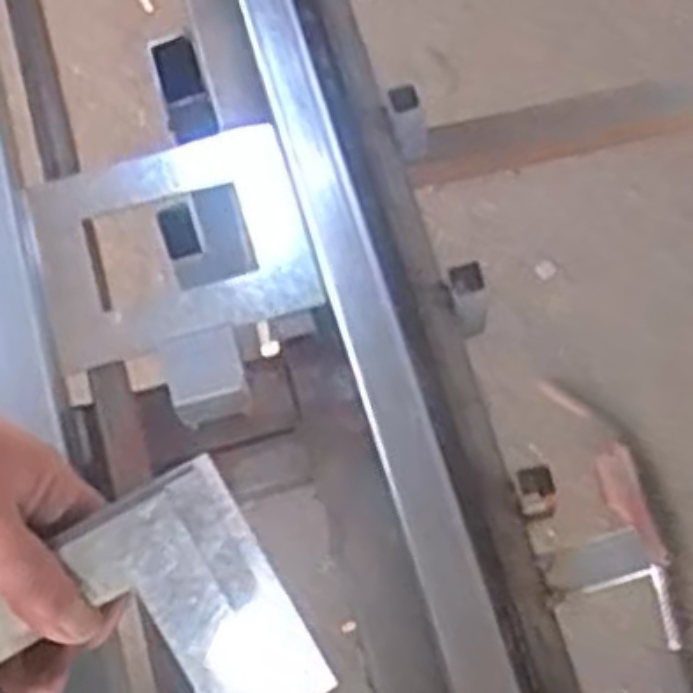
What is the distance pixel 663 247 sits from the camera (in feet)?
4.940

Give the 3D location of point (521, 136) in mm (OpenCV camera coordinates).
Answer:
(118, -141, 811)

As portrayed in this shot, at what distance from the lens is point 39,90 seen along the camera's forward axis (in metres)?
0.715

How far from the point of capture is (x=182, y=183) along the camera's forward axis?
2.298ft

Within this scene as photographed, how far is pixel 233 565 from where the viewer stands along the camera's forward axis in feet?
1.629

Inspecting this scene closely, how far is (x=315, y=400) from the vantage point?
2.197 feet

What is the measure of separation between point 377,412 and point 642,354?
0.881 m

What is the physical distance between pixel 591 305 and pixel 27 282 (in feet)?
3.098

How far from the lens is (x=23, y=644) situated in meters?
0.484

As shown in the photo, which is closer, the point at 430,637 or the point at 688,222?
the point at 430,637

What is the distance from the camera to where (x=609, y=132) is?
2.683 feet

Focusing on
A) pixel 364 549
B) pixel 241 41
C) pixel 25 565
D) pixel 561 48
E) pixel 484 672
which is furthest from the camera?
pixel 561 48

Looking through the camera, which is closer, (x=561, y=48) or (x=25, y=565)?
(x=25, y=565)

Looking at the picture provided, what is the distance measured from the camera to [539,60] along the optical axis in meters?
1.659

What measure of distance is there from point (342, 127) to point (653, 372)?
2.764 feet

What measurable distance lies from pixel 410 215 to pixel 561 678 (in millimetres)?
273

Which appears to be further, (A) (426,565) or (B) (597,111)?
(B) (597,111)

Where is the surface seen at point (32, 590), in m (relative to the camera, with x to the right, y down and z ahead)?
(-0.120, 0.093, 0.461)

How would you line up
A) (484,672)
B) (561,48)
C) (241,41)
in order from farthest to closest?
1. (561,48)
2. (241,41)
3. (484,672)

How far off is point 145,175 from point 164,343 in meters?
0.106

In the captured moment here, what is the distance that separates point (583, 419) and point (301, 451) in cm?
82.5

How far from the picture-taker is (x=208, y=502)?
492mm

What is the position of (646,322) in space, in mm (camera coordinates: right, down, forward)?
(368, -29, 1468)
